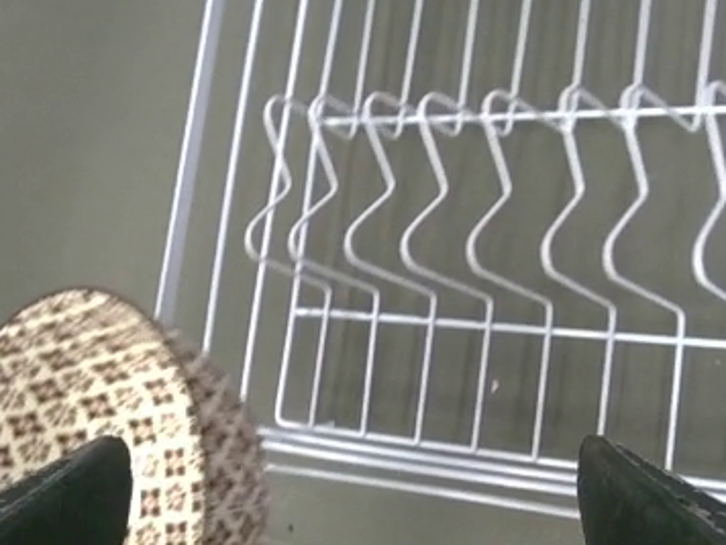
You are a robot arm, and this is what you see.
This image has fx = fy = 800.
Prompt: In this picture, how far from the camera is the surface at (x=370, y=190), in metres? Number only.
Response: 0.459

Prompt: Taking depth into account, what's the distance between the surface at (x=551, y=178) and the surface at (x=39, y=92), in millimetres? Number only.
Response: 374

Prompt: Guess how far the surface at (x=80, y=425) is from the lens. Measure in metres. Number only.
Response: 0.222

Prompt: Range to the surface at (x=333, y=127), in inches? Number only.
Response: 18.8

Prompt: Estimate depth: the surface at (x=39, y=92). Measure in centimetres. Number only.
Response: 58.1

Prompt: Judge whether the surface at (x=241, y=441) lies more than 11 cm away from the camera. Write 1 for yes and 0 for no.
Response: 1

